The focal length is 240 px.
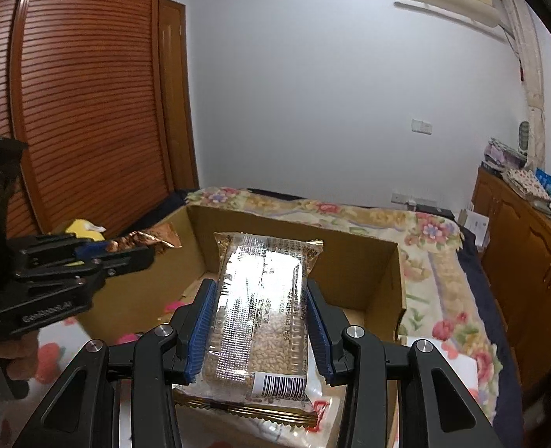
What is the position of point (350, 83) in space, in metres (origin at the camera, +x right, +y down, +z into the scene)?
(0.571, -1.025, 1.491)

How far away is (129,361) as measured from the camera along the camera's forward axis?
5.9cm

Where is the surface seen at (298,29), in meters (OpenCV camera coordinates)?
(0.208, -1.466, 1.367)

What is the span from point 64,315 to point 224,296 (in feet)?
0.303

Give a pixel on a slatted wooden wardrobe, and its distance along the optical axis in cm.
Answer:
(82, 101), 56.1 cm

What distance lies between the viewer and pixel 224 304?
102mm

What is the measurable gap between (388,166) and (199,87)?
1.743 m

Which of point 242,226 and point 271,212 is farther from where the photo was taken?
point 271,212

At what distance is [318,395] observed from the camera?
0.659 feet

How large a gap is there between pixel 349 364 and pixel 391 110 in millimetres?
1880

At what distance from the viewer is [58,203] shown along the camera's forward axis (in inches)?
22.13

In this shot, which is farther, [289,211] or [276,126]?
[276,126]

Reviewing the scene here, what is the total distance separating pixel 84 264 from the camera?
11.7 cm

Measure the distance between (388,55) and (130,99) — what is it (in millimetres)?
1680

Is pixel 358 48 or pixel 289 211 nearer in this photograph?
pixel 289 211

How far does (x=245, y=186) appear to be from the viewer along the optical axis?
2200 mm

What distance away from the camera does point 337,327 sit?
0.267ft

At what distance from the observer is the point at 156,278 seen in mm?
295
